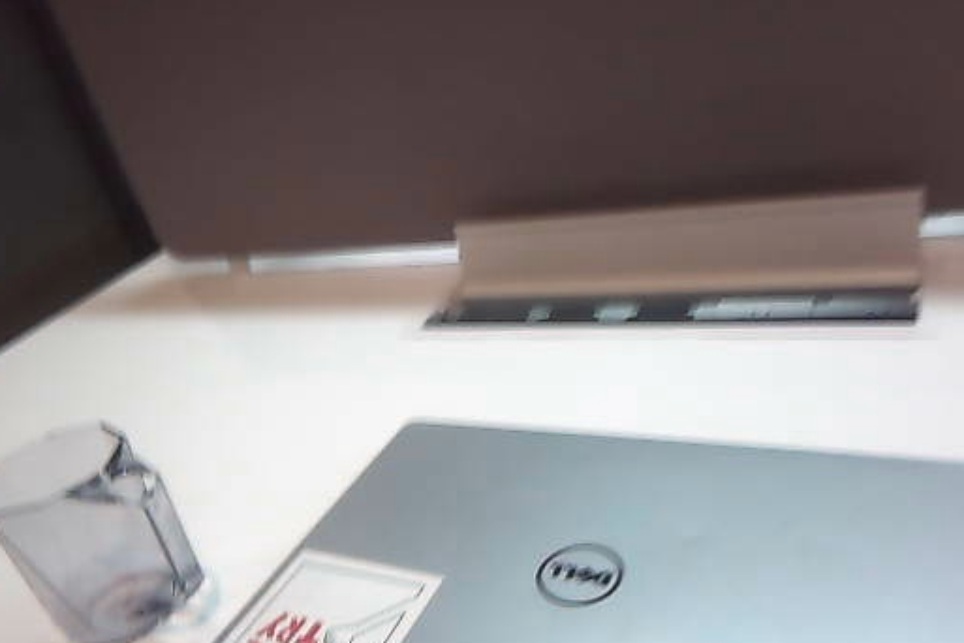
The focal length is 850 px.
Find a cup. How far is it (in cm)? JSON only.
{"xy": [77, 510], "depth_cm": 41.9}
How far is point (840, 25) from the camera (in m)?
0.568
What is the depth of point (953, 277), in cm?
58.6
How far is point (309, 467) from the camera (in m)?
0.582
